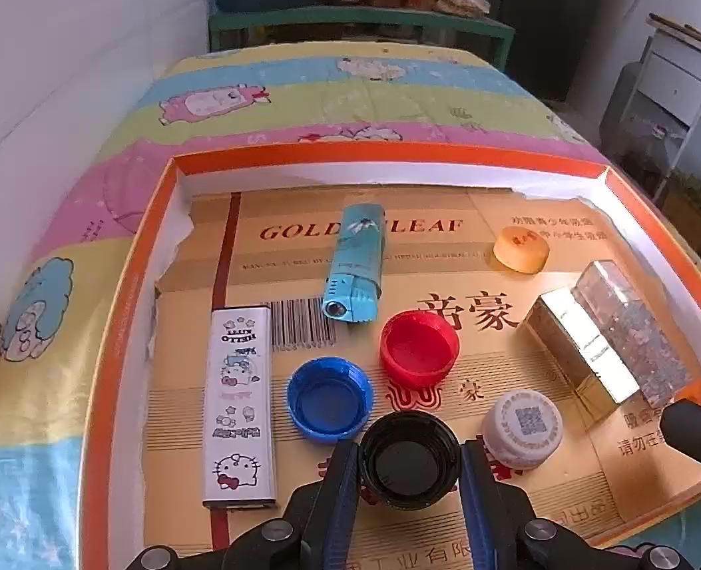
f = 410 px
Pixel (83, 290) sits 18.9 centimeters from the camera.
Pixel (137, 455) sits 12.8 centimeters from the camera.
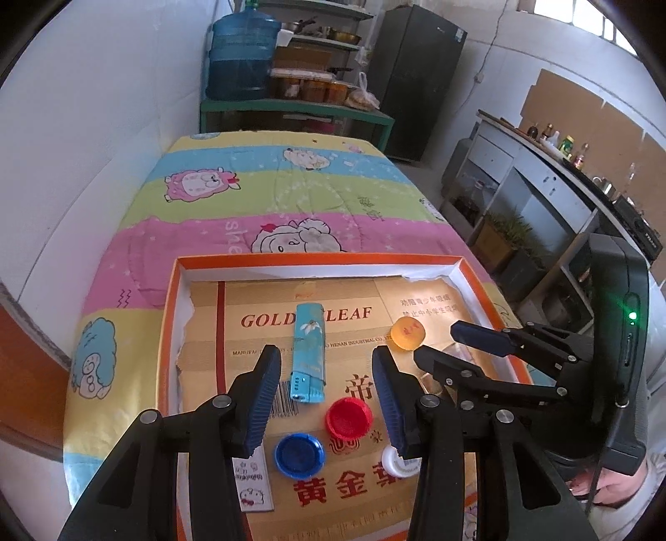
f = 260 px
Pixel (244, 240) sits 25.9 centimeters from the camera.
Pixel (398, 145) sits 194.0 centimeters from the camera.
